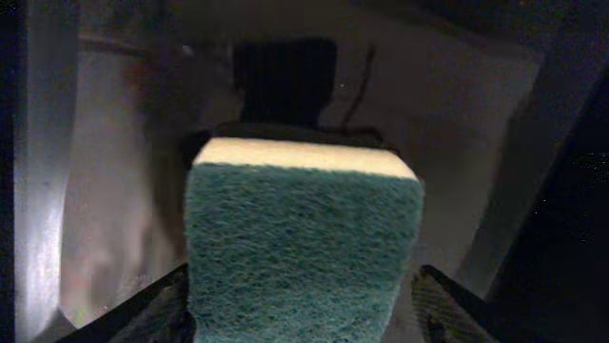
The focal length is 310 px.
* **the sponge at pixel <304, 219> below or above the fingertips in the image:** Above
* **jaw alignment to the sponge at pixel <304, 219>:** Right: 0.0 cm, then up: 2.8 cm
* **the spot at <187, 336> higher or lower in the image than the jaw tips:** Lower
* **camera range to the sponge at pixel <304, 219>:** 7.6 cm
